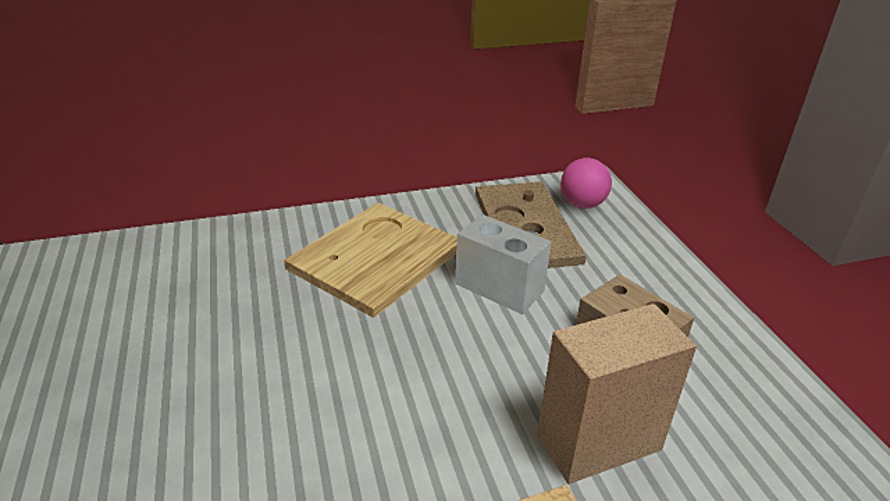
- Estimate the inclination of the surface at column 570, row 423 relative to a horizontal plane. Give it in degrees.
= 90
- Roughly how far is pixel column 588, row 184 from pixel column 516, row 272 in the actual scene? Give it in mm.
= 188
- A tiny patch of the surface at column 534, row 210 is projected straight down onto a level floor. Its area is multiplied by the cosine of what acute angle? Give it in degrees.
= 0
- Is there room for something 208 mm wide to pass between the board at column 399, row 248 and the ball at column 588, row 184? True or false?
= false
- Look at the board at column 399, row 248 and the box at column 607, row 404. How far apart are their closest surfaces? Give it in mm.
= 186
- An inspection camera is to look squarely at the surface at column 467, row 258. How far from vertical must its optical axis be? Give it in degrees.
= 90
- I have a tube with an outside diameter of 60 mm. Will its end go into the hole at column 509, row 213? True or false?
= false
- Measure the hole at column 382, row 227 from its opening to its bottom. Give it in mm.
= 5
